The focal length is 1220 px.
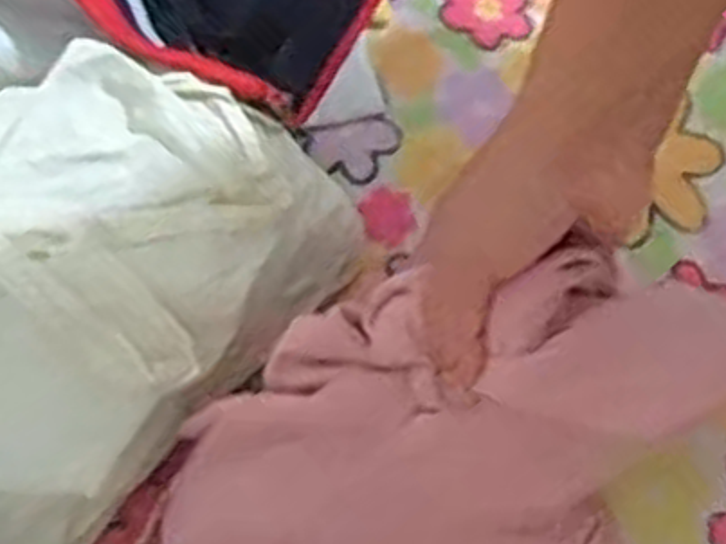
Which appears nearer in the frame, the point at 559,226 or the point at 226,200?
the point at 559,226

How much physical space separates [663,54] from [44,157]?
0.836 ft

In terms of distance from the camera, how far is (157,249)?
0.51 meters

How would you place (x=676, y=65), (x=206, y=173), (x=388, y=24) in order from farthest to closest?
1. (x=388, y=24)
2. (x=206, y=173)
3. (x=676, y=65)

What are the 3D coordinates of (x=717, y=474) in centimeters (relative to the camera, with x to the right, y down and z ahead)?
(15.5, 9.0, 52.4)

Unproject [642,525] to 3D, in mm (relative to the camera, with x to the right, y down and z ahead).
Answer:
(118, 108, 513)

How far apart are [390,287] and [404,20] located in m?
0.27

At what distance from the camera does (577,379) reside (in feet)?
1.43

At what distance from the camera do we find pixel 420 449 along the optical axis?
0.48m

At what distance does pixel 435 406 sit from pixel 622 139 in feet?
0.40

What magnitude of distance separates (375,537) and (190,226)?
0.14 m

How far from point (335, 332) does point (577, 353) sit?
96mm

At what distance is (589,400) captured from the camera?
43.8 centimetres

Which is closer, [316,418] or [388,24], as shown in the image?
[316,418]

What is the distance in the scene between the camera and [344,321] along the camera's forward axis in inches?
18.90

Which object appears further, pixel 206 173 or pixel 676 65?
pixel 206 173

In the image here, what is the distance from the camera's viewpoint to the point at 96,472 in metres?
0.49

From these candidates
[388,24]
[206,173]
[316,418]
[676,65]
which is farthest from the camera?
[388,24]

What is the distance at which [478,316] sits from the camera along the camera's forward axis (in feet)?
1.43

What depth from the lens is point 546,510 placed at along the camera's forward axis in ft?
1.60

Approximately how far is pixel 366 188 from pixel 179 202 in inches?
5.56

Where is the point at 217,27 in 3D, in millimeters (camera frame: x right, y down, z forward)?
(-69, -119, 618)

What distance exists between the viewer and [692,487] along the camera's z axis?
1.711ft
